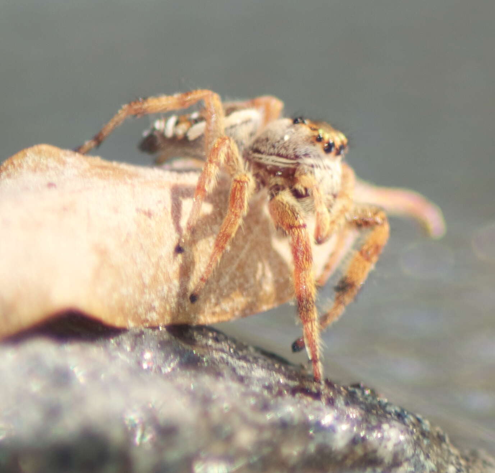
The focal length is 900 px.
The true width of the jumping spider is 0.9 cm.
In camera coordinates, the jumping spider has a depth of 3.5 cm.
